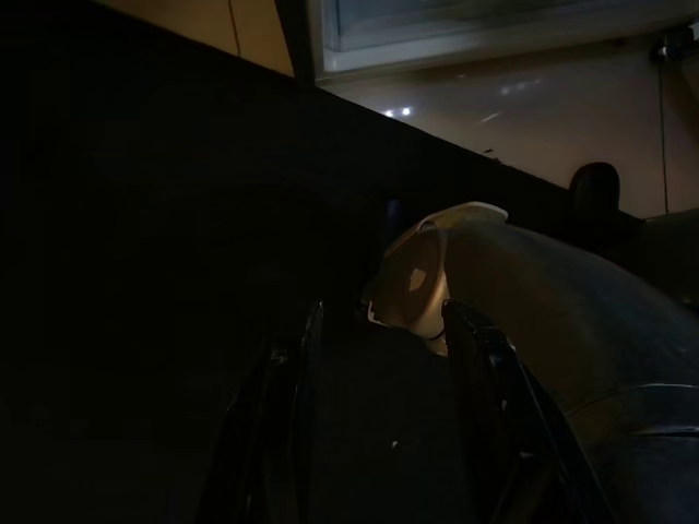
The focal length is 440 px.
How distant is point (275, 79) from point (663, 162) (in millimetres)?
604

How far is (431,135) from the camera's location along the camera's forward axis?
2.110 feet

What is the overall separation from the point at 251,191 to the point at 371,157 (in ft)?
0.583

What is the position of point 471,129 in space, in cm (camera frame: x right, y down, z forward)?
(17.9, -20.1, 64.8)

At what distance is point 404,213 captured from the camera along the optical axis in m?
0.631

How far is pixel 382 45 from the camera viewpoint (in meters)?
0.528

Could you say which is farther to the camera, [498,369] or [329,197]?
[329,197]

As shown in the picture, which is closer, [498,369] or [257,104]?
[498,369]

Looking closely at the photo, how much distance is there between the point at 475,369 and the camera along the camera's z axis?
8.8cm

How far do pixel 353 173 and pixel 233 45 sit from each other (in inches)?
9.35

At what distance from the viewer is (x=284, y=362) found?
0.084 m

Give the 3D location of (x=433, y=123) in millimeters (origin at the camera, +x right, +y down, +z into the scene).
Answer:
(121, -208, 644)

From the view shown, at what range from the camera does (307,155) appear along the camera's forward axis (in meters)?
0.608

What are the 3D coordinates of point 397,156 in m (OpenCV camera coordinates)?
(0.065, -0.153, 0.621)

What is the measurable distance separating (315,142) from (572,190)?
39.9 centimetres

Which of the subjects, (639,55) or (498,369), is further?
(639,55)

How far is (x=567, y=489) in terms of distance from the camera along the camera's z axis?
0.063 metres

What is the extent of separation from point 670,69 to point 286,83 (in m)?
0.577

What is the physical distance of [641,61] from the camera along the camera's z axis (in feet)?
2.131

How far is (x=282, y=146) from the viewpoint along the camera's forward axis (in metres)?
0.601

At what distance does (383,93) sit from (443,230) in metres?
0.391
